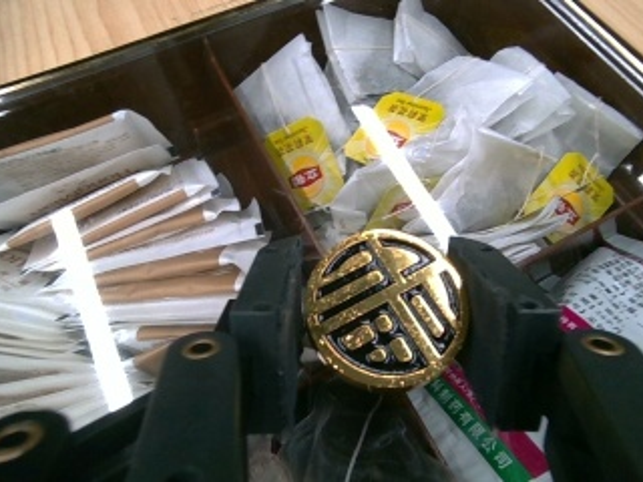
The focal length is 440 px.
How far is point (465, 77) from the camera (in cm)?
15.7
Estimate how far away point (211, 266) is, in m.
0.133
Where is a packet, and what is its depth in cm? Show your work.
Pixel: (1, 175)
Opposite edges: (46, 134), (59, 178)
Span in the image = √((59 − 46)² + (178 − 134)²) = 46 px
True span ≈ 1.5 cm
Distance = focal length × true span ÷ span in the image = 440 × 1.5 ÷ 46 = 14.3 cm
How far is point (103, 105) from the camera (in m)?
0.155
